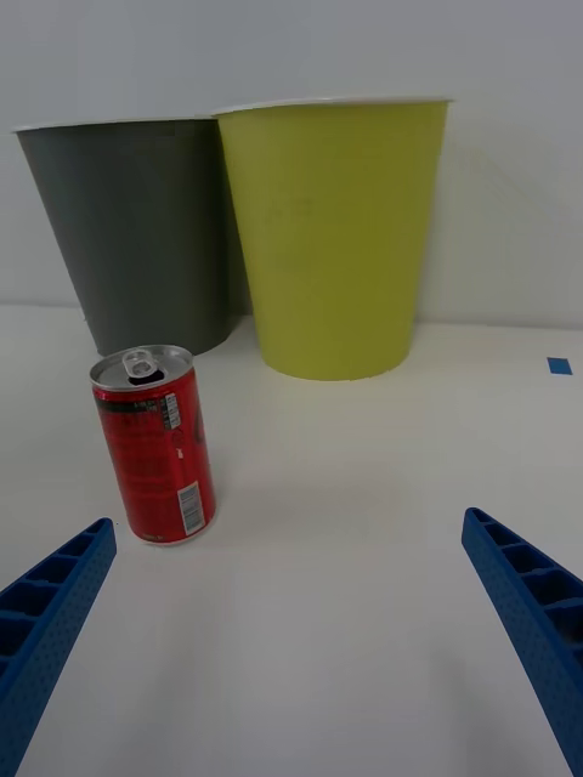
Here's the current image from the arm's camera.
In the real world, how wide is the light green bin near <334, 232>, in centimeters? 16.4 cm
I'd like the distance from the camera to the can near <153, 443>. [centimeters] 23.7 cm
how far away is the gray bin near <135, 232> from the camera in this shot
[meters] 0.436 m
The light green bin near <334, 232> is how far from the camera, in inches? 14.8 in
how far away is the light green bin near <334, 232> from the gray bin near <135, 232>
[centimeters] 18.7 cm
